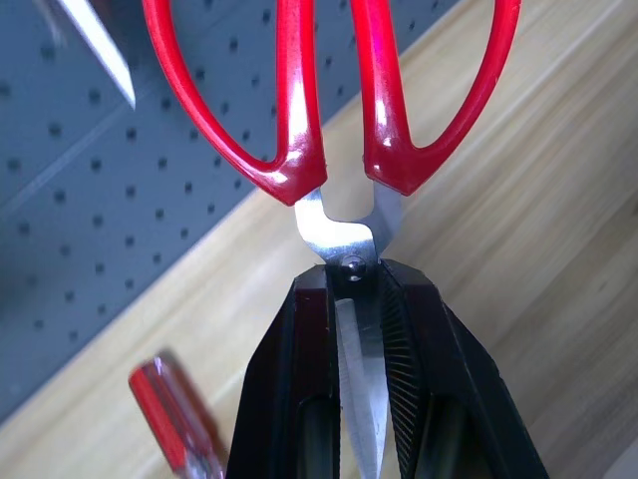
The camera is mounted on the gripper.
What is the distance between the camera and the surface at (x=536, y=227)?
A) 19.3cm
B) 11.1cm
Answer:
A)
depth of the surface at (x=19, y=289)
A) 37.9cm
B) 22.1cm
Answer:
B)
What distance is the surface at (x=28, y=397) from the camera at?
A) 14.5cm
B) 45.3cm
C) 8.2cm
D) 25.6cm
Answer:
D)
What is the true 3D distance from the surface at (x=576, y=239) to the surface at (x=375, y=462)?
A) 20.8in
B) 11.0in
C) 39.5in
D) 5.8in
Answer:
D)
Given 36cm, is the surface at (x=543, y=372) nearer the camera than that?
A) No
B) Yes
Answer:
B)
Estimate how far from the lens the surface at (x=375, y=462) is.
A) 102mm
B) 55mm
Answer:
A)
